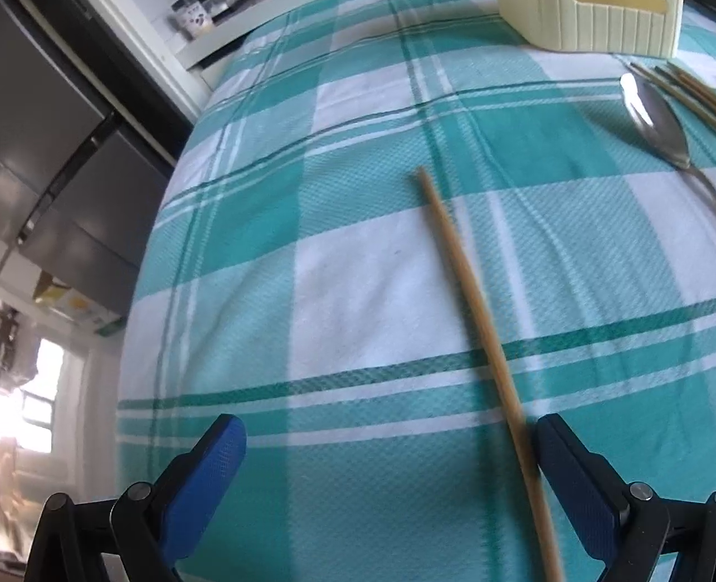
1. Depth reading at pixel (399, 185)?
Pixel (399, 185) sits 17.7 centimetres from the camera.
2. How far off is pixel (145, 294) from whoever took this picture?
In camera coordinates, pixel (145, 294) has a depth of 22.6 centimetres.
3. Is it pixel (185, 248) or pixel (198, 311) that's farther from the camera?
From the camera's viewpoint, the farther of pixel (185, 248) and pixel (198, 311) is pixel (185, 248).
4. Tell me if pixel (116, 213) is farther away than pixel (300, 58).
Yes.
